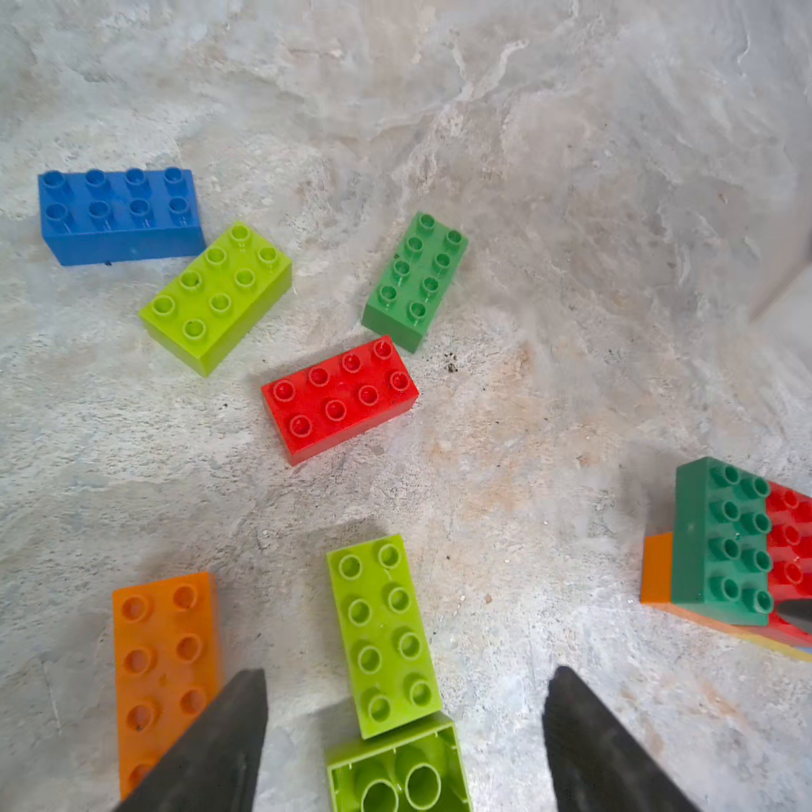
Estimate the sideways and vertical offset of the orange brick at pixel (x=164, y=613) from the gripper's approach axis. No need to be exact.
left 84 millimetres, down 37 millimetres
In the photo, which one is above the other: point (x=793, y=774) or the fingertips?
the fingertips
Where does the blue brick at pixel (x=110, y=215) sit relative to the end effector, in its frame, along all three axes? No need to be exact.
left 127 millimetres, up 75 millimetres, forward 150 millimetres
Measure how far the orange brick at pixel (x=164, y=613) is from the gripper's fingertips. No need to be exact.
104 millimetres
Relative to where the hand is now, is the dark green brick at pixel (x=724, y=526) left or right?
right
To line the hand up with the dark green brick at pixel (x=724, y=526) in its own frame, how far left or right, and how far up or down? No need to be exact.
right 141 millimetres, down 40 millimetres
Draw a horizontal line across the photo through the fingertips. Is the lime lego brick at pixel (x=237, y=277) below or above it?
above
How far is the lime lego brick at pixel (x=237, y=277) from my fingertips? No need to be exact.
169 millimetres
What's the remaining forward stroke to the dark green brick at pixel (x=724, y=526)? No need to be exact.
98 millimetres
